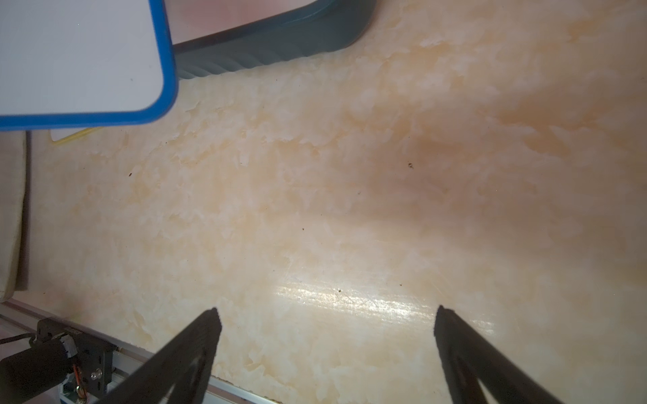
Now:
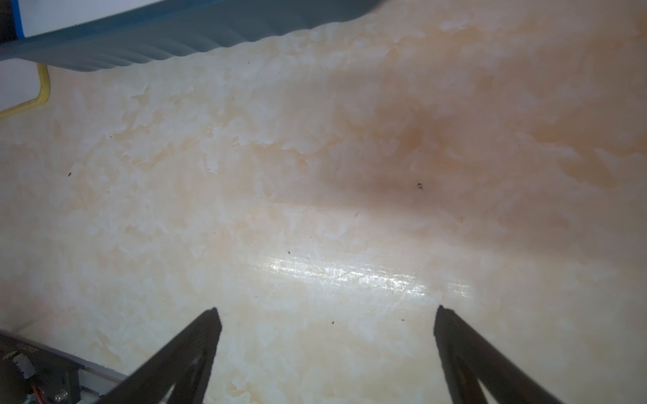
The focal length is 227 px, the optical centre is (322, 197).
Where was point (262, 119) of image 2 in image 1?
[284, 121]
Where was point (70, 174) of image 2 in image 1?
[130, 174]
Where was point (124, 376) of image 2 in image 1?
[153, 354]
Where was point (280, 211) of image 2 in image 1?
[296, 194]
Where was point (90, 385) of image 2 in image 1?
[121, 367]
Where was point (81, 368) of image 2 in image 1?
[116, 349]
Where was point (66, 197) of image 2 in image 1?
[125, 194]
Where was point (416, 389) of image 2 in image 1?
[415, 352]
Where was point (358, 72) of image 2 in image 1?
[359, 81]
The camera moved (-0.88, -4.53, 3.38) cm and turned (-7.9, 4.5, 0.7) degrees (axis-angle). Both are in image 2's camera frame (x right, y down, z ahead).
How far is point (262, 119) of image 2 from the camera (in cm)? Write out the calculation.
Match in image 1: (284, 121)
Lens distortion: small
With the camera's turn undone = (284, 121) rotated by (7.9, -4.5, -0.7) degrees = (261, 83)
Shift in y = 83 - 119 = -36 px
Pixels from centre = 83 - 197 = -114 px
Depth = (focal length * move down - pixels from centre * move ahead) / shift = (227 * (-4.53) - (-114) * 3.38) / (-36) = (-1028.31 - (-385.32)) / (-36) = -642.99 / (-36) = 17.9 cm
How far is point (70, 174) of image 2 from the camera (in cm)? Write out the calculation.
Match in image 1: (130, 174)
Lens distortion: small
With the camera's turn undone = (130, 174) rotated by (7.9, -4.5, -0.7) degrees = (91, 141)
Shift in y = 141 - 174 = -33 px
Pixels from centre = 141 - 197 = -56 px
Depth = (focal length * move down - pixels from centre * move ahead) / shift = (227 * (-4.53) - (-56) * 3.38) / (-33) = (-1028.31 - (-189.28)) / (-33) = -839.03 / (-33) = 25.4 cm
